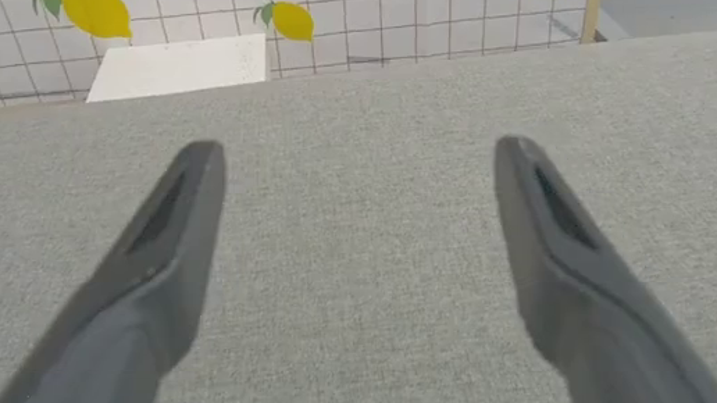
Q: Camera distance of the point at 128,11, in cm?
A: 85.5cm.
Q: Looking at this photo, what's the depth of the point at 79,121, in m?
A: 0.393m.
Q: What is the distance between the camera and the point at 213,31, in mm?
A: 892mm.
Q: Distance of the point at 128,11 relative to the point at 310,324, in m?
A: 0.721m.
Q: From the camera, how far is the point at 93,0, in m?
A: 0.838m.
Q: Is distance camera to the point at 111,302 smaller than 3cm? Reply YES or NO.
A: NO.
